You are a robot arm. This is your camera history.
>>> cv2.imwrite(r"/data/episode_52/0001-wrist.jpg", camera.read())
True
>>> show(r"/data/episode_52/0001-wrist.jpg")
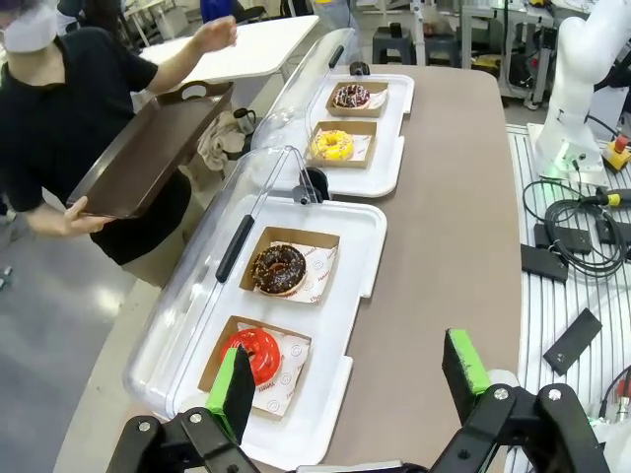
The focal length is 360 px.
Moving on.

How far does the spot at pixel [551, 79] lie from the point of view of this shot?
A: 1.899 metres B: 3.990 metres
A

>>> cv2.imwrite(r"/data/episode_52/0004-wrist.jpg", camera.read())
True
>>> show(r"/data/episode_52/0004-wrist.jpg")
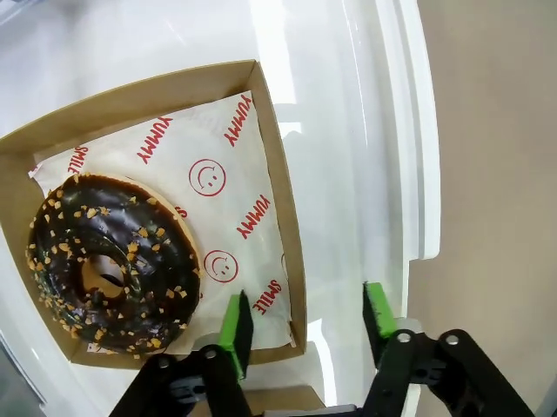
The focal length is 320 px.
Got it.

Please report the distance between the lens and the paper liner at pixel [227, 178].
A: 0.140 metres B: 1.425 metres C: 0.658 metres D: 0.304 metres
A

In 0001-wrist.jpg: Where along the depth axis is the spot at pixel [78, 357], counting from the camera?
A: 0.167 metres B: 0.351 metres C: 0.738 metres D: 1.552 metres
D

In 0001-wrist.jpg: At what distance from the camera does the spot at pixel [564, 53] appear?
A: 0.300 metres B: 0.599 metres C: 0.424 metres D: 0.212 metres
B

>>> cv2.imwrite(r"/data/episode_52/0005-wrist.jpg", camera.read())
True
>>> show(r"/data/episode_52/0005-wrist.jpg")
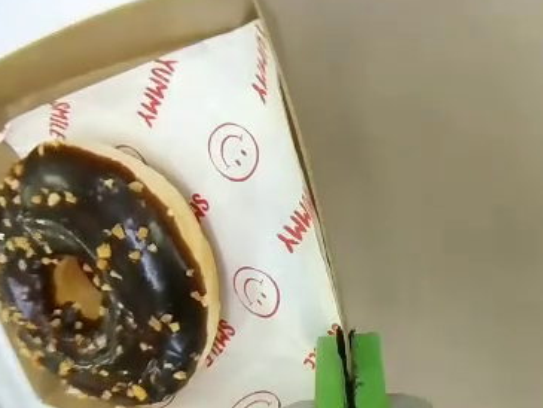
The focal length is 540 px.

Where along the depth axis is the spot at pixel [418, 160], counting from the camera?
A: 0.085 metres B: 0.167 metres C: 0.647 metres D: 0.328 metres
D

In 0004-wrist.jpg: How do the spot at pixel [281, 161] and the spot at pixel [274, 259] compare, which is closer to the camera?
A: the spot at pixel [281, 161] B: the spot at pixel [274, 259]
A

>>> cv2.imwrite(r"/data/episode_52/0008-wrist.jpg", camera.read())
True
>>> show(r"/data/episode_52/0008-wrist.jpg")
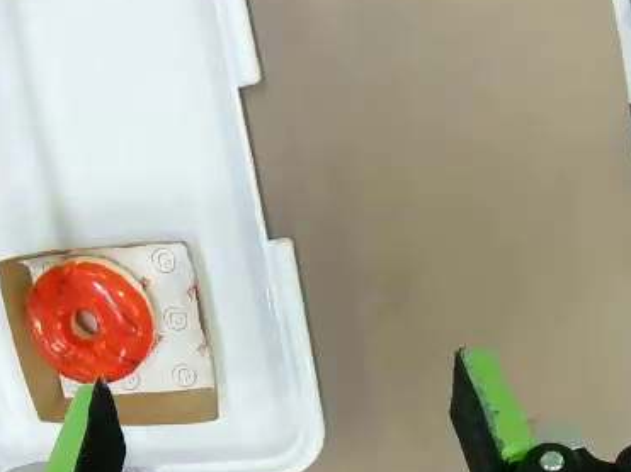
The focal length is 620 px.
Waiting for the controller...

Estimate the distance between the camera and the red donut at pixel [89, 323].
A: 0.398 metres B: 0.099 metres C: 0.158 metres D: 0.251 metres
A

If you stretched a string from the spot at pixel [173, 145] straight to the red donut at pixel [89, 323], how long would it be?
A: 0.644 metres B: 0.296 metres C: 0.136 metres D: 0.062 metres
C

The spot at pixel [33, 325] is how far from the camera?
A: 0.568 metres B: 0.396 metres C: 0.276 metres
B

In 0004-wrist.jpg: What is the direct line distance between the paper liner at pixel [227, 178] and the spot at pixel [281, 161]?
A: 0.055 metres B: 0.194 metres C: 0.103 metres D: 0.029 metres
D

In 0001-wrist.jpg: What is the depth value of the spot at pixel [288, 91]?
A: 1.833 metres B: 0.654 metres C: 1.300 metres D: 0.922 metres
B

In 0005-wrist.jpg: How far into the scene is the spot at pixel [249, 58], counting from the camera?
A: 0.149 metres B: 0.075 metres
A

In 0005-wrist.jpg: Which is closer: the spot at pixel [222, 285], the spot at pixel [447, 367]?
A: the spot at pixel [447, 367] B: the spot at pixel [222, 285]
B

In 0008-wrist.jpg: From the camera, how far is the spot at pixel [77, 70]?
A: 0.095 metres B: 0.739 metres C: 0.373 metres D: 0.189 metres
C

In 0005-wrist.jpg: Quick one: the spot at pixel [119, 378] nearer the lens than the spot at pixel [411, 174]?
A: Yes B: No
A

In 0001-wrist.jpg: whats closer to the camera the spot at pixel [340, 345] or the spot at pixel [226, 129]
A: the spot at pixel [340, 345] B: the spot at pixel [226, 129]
A

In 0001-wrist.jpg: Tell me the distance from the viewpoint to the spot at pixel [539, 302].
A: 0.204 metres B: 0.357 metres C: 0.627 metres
C

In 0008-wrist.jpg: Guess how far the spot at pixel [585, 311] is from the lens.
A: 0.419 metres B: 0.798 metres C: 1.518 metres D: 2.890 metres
A

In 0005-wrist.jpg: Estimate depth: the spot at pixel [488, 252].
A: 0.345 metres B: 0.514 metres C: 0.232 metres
A

